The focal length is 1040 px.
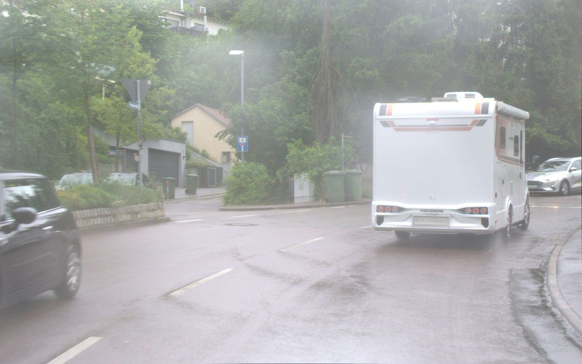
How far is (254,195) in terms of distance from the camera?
39472 mm

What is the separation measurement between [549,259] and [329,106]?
21.5 metres

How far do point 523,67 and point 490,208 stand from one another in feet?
105

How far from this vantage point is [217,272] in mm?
14524

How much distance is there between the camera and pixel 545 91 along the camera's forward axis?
4760 cm

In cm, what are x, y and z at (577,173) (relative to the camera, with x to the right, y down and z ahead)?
(1095, -19, 3946)

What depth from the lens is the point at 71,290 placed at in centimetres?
1114

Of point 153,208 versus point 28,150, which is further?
point 28,150

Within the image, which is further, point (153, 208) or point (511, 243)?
point (153, 208)

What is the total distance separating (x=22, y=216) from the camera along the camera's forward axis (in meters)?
9.57

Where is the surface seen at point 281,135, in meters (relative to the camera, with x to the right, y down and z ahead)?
(-0.31, -1.66, 40.23)

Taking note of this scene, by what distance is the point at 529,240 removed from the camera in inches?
807

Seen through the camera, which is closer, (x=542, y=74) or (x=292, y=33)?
(x=542, y=74)

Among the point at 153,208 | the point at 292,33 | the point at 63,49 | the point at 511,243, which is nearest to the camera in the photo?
the point at 511,243

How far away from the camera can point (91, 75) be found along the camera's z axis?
24.5 metres

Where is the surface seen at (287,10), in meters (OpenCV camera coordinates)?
(-0.12, -9.89, 61.61)

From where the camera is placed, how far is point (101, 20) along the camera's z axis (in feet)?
79.3

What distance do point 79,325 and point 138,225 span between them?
13.4 metres

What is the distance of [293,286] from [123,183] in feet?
41.2

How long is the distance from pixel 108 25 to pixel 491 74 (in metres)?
21.1

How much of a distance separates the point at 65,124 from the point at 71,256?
33.6m

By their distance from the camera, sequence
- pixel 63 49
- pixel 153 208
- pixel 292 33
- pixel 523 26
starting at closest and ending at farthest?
pixel 63 49 → pixel 153 208 → pixel 523 26 → pixel 292 33

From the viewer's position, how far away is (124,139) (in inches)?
2223
